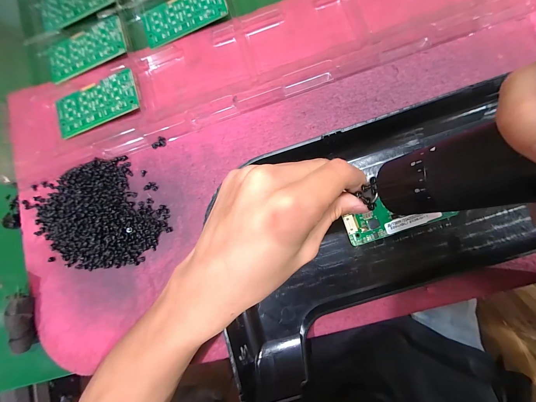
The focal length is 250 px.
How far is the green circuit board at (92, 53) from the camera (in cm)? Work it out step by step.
Edges: (49, 67), (123, 32)
Physical size ≈ 9.1 cm
Apparent size = sqrt((123 - 49)^2 + (67 - 32)^2) = 82 px
Depth = focal length * physical size / apparent size = 250 * 9.1 / 82 = 27.7 cm
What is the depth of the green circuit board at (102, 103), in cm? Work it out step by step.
Edges: (57, 120), (135, 86)
Physical size ≈ 9.1 cm
Apparent size = sqrt((135 - 57)^2 + (120 - 86)^2) = 85 px
Depth = focal length * physical size / apparent size = 250 * 9.1 / 85 = 26.8 cm
